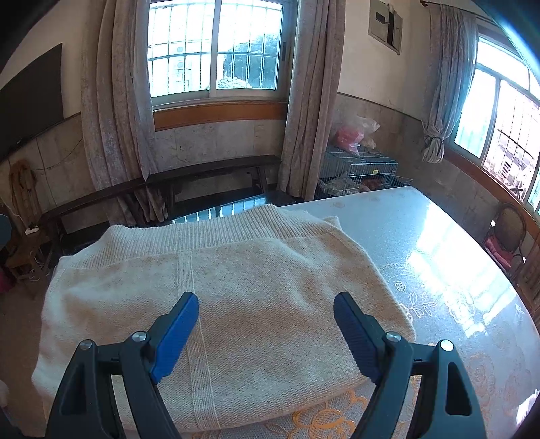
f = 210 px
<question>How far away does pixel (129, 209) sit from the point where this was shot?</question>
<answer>1301 millimetres</answer>
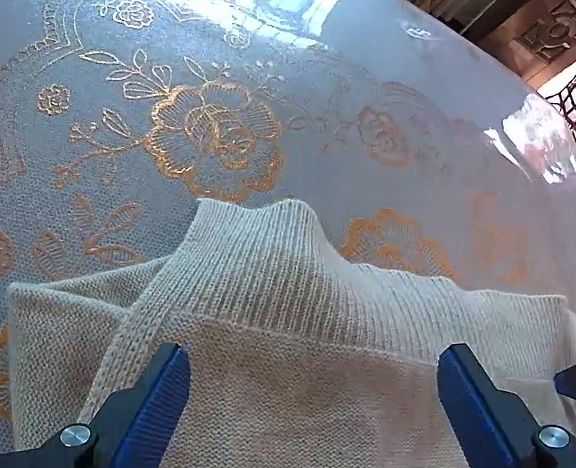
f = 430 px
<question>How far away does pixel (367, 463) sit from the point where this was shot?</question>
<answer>174 millimetres</answer>
